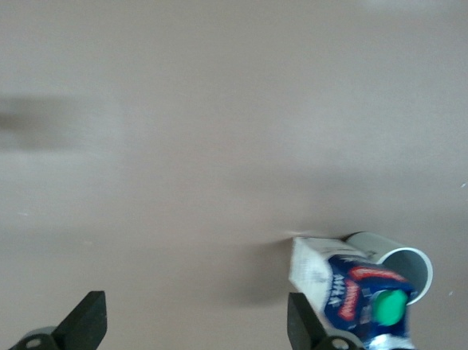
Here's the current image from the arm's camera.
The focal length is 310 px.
How far forward is the green cap at (390, 304), measured from the fingertips along where the gripper points? Report lengths in cm.
13
How far left/right must the TCP travel to sit in line with the cup at (402, 258)? Report lengths in cm.
right: 29
In which direction and by how much should the end effector translate sideways to align with the green cap at (390, 304)? Report lengths in cm.
right: 18
How far forward until the jaws are level with the cup at (402, 258)? Report lengths in cm.
29
